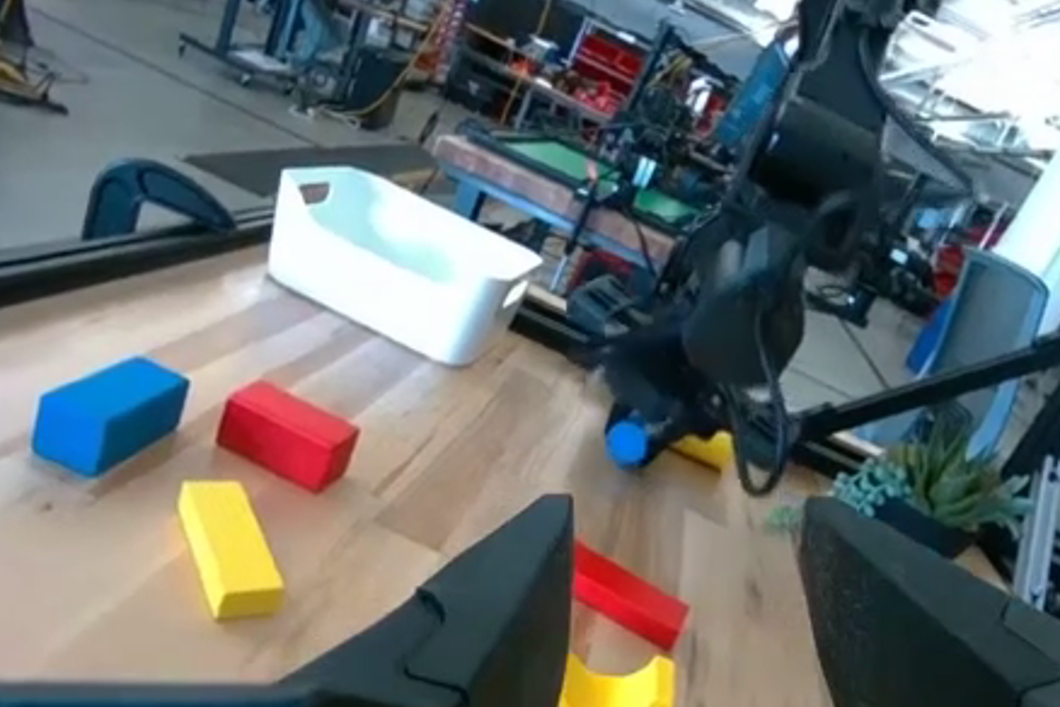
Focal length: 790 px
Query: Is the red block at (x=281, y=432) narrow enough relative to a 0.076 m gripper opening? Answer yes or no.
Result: Yes
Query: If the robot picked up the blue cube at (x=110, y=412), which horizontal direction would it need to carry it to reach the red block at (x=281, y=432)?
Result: Right
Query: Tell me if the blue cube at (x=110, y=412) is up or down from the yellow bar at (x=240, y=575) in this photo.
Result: Up
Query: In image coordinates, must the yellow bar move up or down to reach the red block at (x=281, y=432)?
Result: Up
